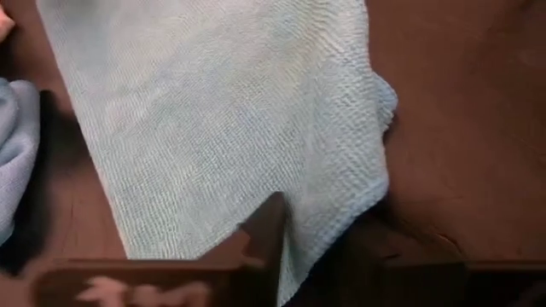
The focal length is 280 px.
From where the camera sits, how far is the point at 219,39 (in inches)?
5.92

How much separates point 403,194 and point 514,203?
3.2 cm

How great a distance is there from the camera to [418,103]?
106 mm

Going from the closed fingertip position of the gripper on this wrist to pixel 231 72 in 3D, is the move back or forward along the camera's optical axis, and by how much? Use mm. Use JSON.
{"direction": "forward", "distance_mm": 32}

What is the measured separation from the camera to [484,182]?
0.298 ft

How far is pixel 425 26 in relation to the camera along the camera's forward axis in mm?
112

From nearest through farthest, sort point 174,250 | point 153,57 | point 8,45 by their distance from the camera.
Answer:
point 174,250, point 153,57, point 8,45

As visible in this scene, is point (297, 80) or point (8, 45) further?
point (8, 45)

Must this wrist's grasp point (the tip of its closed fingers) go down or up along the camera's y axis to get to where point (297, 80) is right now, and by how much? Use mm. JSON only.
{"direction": "up", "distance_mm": 52}

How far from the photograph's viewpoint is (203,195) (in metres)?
0.130

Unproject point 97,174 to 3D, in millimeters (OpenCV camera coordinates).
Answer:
(-110, 12, 170)

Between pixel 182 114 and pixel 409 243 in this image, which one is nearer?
pixel 409 243

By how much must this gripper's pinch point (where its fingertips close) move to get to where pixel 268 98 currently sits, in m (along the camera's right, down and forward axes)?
(-0.013, -0.045, 0.019)

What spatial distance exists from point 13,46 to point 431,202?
1.231 ft

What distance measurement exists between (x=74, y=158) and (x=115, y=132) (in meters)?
0.047

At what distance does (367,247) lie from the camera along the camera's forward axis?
62 millimetres

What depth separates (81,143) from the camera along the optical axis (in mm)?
185

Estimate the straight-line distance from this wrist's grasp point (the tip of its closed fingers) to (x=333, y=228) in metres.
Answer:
0.030

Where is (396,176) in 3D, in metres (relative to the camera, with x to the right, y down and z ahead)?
(0.046, 0.008, 0.103)

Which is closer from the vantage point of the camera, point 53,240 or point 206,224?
point 206,224

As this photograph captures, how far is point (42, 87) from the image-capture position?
22.6cm

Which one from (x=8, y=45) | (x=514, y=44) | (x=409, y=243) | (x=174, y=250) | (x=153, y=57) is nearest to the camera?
(x=409, y=243)

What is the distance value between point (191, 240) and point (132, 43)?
0.445ft

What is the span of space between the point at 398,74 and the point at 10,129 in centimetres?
24.3

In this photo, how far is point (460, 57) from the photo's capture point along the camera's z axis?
0.341 feet

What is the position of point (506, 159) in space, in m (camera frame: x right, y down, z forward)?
(0.077, 0.001, 0.090)
